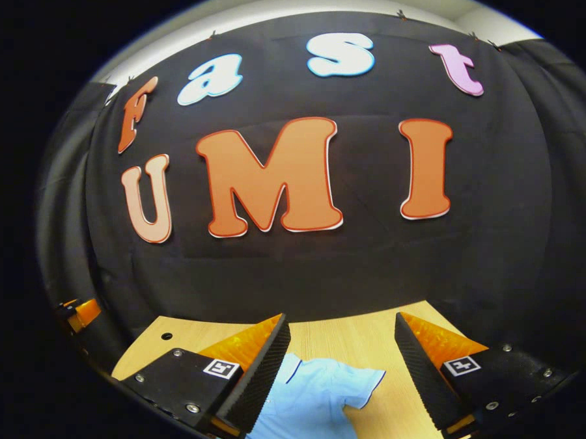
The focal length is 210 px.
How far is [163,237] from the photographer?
1.849 ft

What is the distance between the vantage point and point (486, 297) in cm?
45.0

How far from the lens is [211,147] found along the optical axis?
0.469 metres

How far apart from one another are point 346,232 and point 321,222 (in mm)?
71

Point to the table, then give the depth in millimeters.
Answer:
[349, 341], 481 millimeters

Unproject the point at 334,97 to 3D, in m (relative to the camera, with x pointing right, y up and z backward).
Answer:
(0.078, 0.326, -0.403)

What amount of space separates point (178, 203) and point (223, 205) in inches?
5.81

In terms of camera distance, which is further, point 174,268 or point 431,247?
point 174,268

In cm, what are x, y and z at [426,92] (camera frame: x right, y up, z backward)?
(31.7, 39.1, -36.2)

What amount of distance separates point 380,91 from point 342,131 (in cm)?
16.0

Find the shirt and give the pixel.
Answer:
(310, 403)

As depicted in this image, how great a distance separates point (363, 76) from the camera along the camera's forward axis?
0.374m

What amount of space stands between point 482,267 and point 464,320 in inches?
10.92

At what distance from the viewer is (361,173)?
1.510 feet

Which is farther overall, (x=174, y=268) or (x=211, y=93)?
(x=174, y=268)

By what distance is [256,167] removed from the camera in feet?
1.564

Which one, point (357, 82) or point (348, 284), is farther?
point (348, 284)

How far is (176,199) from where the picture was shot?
0.522 metres

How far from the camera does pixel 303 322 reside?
2.076ft
